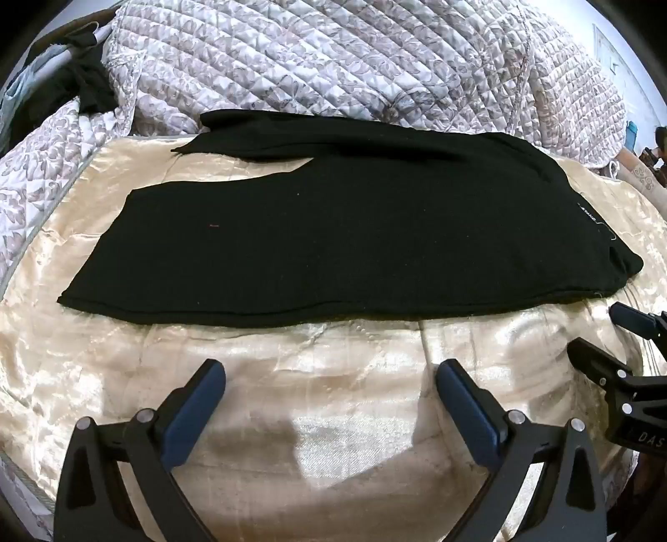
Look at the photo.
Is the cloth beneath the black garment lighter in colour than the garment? Yes, the cloth underneath is much lighter.
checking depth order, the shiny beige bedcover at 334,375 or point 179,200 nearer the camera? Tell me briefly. The shiny beige bedcover at 334,375 is closer.
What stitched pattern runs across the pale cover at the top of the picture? A diamond quilted pattern
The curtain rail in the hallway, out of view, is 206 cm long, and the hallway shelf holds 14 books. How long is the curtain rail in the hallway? The curtain rail in the hallway is 206 cm long.
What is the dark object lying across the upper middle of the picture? It is a pair of black trousers laid out sideways.
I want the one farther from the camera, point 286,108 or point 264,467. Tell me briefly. Looks like point 286,108.
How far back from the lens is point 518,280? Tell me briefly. Somewhere near 130 mm.
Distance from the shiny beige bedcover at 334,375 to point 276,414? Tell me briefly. roughly 30 mm
